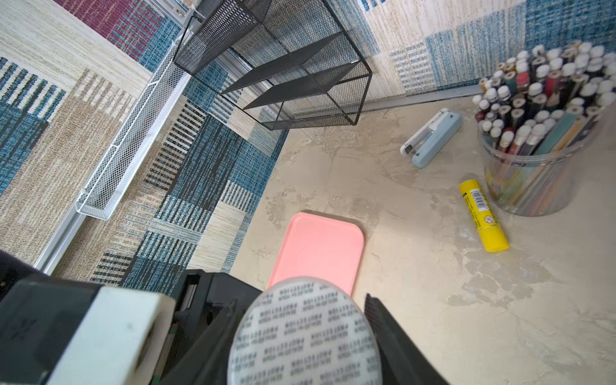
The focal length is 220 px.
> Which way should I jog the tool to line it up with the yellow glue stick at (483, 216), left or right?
Right
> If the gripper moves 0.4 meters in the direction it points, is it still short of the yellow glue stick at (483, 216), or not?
Nope
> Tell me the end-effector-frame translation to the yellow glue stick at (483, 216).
0.247 meters right; 0.077 meters down; 0.193 meters forward
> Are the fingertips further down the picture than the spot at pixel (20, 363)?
Nope
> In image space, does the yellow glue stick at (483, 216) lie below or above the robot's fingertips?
Above
